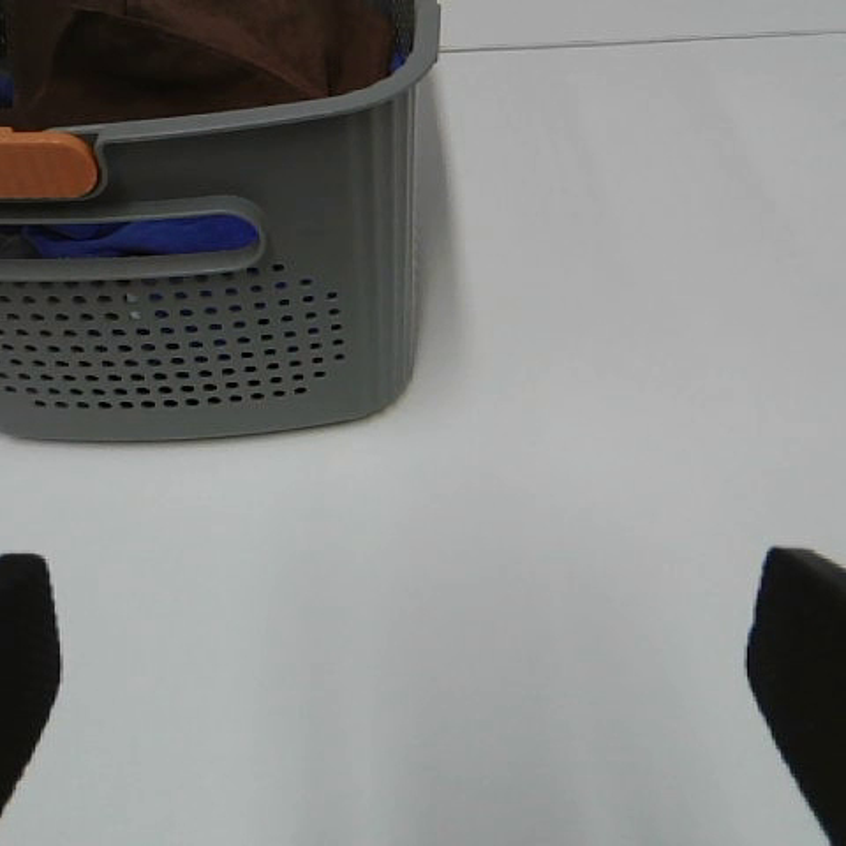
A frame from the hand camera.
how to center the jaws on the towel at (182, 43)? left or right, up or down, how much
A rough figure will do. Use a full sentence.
The horizontal and vertical correction to target the towel is 11 cm to the left and 8 cm up.
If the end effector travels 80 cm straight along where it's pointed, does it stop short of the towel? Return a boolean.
false
